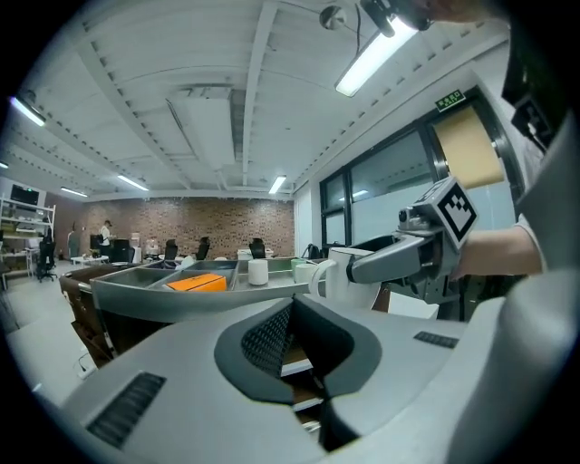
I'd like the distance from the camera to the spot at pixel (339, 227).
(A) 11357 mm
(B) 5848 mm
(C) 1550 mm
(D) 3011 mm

(D) 3011 mm

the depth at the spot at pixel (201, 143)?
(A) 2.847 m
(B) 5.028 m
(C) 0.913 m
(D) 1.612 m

(D) 1.612 m

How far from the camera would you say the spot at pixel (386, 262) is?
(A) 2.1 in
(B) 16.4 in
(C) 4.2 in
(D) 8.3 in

(C) 4.2 in

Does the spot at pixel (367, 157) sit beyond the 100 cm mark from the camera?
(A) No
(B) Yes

(B) Yes

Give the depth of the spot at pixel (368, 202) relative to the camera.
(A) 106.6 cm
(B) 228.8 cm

(B) 228.8 cm

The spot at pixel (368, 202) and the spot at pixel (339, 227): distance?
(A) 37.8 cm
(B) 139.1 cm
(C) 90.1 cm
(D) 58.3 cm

(C) 90.1 cm

